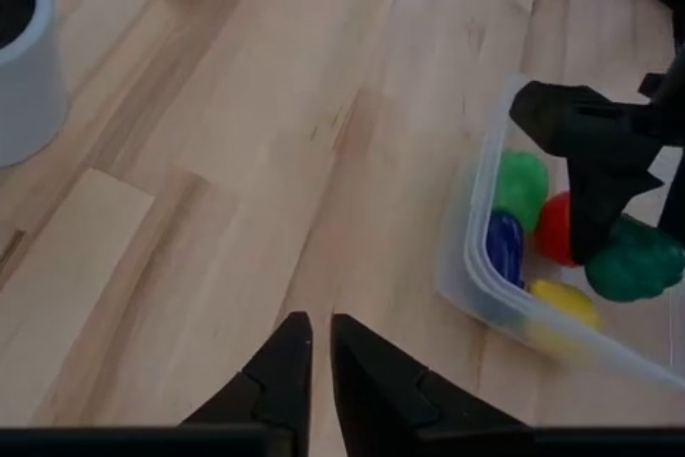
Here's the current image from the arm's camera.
what's the side-to-side gap from the fingers to the box at (x=511, y=305)
No need to be exact.
114 millimetres right
tcp to the box at (x=511, y=305) along the approach axis, how far
No need to be exact.
126 millimetres
